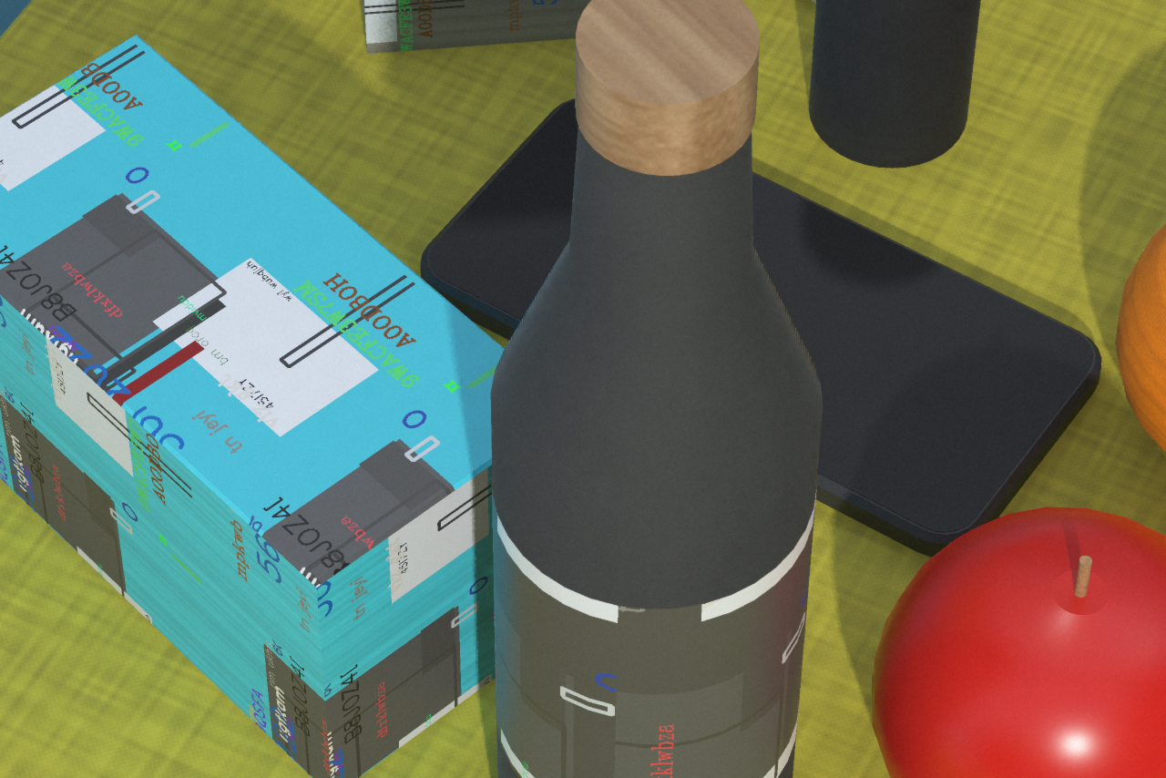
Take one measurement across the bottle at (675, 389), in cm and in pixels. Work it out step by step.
Real size ≈ 5.9 cm
Endpoints: (491, 389), (820, 389)
Size in pixels = 820 − 491 = 329 px
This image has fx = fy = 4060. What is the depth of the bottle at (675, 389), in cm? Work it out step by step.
Depth = focal length × real size / size in pixels = 4060 × 5.9 / 329 = 72.8 cm
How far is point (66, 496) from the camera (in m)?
0.87
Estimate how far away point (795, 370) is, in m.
0.72
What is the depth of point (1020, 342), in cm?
91.2
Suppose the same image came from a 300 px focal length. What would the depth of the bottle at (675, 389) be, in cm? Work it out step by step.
Depth = focal length × real size / size in pixels = 300 × 5.9 / 329 = 5.4 cm
